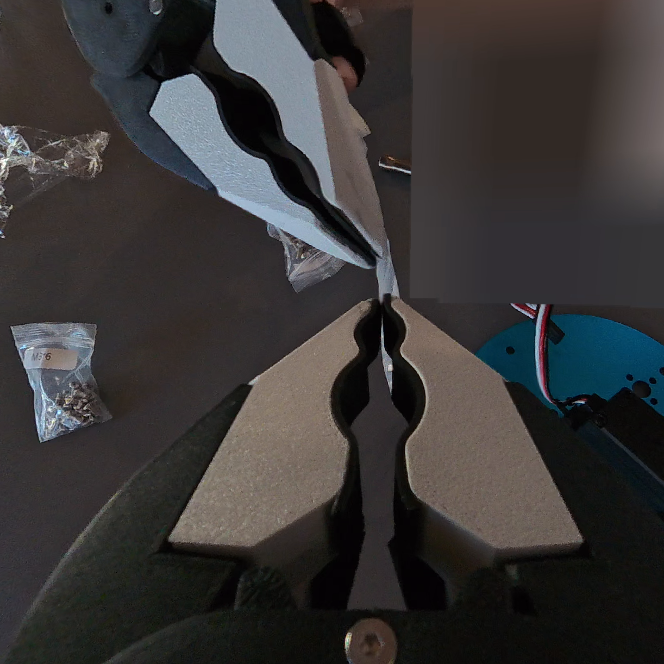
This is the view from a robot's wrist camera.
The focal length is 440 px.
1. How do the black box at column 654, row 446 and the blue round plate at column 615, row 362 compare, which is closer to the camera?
the black box
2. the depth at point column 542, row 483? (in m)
0.069 metres
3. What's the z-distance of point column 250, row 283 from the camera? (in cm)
25.5 centimetres
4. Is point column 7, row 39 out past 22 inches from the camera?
no
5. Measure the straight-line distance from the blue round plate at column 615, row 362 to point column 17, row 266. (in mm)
344 millimetres
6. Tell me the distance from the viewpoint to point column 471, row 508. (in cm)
6.7 centimetres
